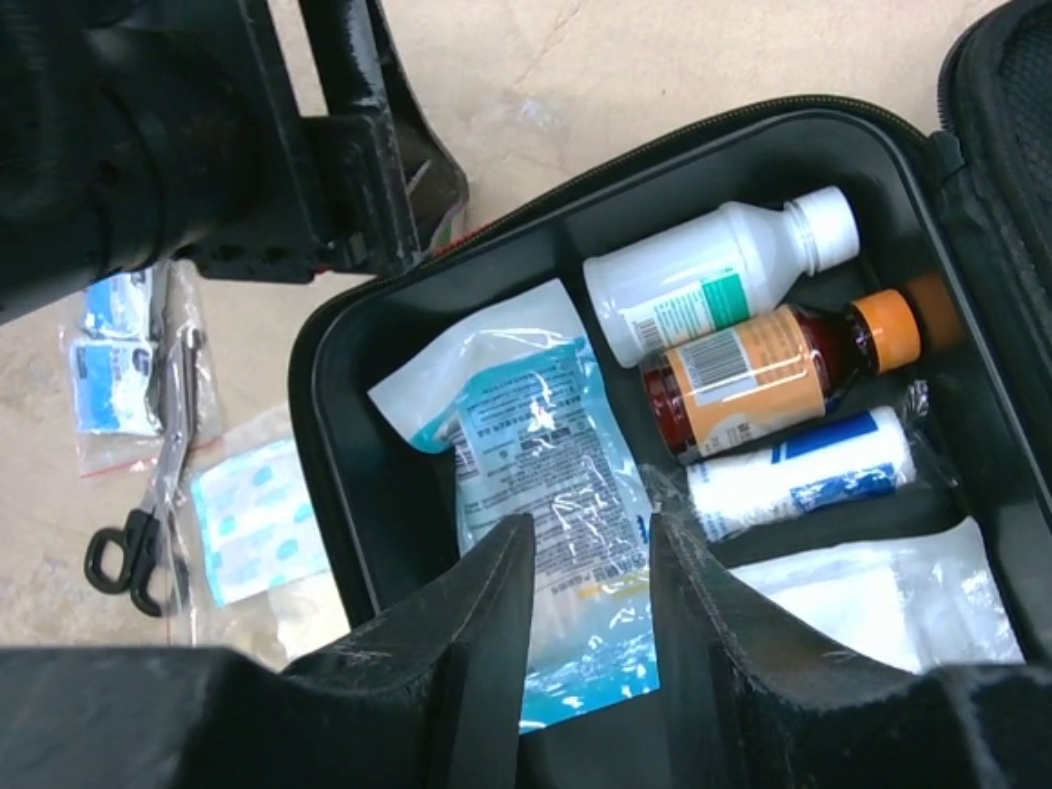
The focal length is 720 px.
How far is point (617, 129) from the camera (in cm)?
32.0
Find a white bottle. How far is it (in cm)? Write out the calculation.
Location: (695, 280)
Edge pixels: (599, 317), (854, 215)
Apparent span = √((854 - 599)² + (317 - 215)²) = 275 px
Actual span ≈ 9.9 cm
Depth = focal length · actual span / apparent span = 720 · 9.9 / 275 = 25.9 cm
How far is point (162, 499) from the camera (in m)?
0.360
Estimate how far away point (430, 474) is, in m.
0.324
